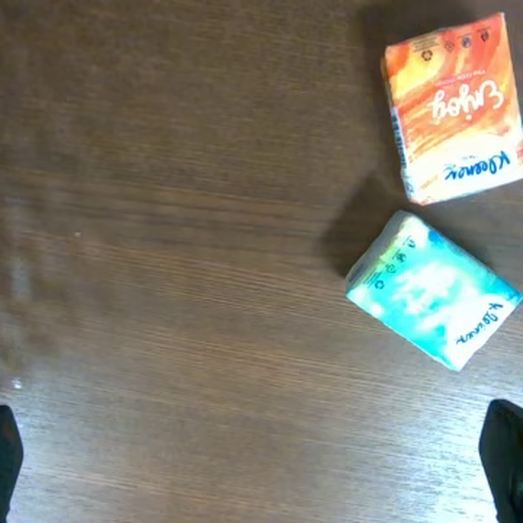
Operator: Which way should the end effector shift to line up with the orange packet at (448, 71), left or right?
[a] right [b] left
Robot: [a] right
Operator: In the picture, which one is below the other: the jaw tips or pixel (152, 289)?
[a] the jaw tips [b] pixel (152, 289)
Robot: [a] the jaw tips
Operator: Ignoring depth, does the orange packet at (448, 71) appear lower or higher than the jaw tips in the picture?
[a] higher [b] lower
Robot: [a] higher
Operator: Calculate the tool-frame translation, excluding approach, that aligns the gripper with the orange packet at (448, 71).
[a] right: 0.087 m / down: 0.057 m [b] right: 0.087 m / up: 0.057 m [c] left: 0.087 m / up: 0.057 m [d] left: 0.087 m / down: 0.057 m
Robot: [b] right: 0.087 m / up: 0.057 m
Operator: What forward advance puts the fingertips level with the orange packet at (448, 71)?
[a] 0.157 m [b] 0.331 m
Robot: [a] 0.157 m
